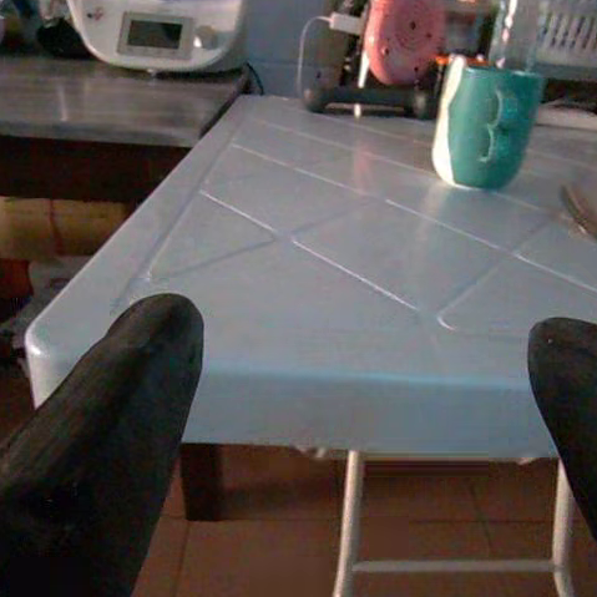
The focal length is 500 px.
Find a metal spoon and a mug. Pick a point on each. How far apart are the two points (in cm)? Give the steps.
Metal spoon: pixel (593, 223), depth ≈ 34.1 cm
Mug: pixel (487, 104), depth ≈ 37.6 cm
Difference in the image plane ≈ 11.3 cm
Depth difference = 37.6 − 34.1 = 3.5 cm
Straight-line distance = √(difference in the image plane² + depth difference²) = √(11.3² + 3.5²) = 11.8 cm
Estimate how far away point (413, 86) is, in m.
0.789
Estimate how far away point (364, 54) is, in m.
0.785
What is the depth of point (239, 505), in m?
0.958
